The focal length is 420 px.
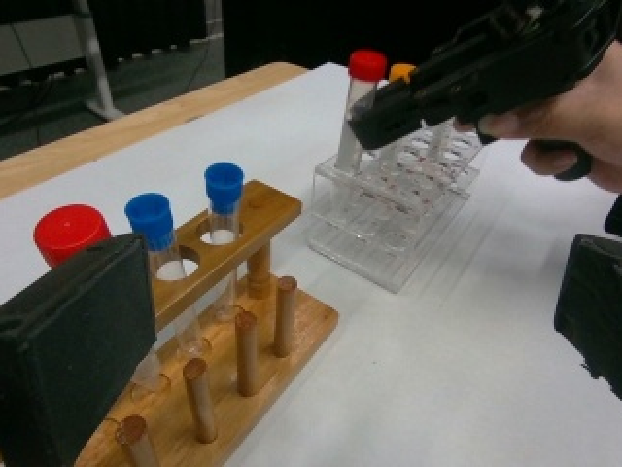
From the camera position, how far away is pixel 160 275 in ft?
0.594

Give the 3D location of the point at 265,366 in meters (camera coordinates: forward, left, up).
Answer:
(0.232, 0.025, -0.073)

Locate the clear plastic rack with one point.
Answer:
(393, 207)

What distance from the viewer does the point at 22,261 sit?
29.8cm

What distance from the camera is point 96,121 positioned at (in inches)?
68.80

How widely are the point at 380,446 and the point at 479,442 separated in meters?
0.054

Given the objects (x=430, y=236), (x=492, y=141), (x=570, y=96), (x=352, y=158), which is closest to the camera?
(x=570, y=96)

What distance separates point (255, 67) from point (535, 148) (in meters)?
1.375

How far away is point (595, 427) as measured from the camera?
0.762 feet

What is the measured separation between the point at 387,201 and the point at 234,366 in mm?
135

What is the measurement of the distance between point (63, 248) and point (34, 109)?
6.729ft

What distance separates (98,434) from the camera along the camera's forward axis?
0.650 feet

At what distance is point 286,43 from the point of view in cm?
134.2

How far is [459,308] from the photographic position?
292mm

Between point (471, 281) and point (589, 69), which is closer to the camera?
point (589, 69)

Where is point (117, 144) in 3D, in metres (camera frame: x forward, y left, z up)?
(0.466, 0.213, 0.097)

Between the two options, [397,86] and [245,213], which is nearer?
[245,213]

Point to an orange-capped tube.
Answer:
[403,72]

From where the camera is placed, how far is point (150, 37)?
7.572 feet
